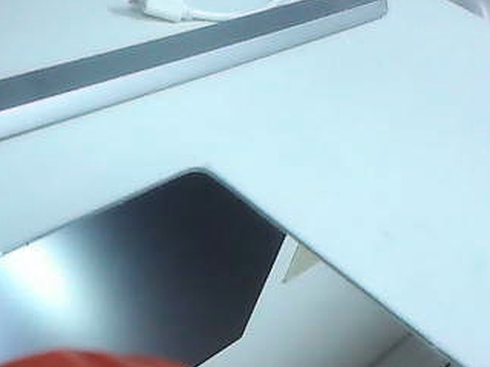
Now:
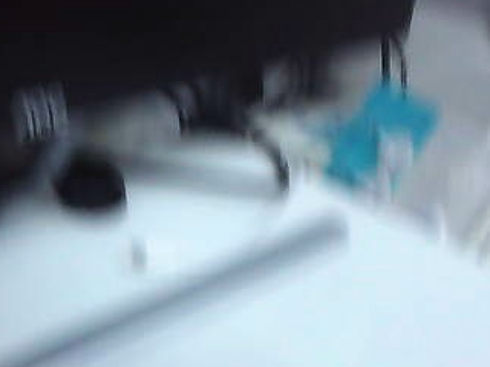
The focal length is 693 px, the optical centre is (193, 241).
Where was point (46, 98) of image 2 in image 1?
out of view
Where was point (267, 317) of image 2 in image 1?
[290, 83]
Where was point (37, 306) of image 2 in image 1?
[15, 46]
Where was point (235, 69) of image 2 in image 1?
out of view
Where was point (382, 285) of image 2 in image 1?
[421, 63]
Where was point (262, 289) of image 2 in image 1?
[284, 56]
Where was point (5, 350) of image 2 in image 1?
out of view
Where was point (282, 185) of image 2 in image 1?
out of view
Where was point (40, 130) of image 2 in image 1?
out of view
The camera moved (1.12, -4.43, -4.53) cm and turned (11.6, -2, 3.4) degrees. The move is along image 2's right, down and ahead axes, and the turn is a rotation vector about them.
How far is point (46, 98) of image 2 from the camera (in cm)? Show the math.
In image 1: out of view, so can't triangulate
Estimated depth ~ 27.5 cm
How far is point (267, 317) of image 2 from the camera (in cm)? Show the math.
In image 1: (290, 83)
Lens distortion: small
Corrected for the turn = (290, 83) rotated by (-11.6, 2, -3.4) degrees = (307, 219)
Parallax in y = 219 - 317 = -98 px
Pixels from centre = 219 - 241 = -22 px
Depth = (focal length * move down - pixels from centre * move ahead) / parallax = (693 * (-4.43) - (-22) * (-4.53)) / (-98) = (-3069.99 - 99.66) / (-98) = -3169.65 / (-98) = 32.3 cm
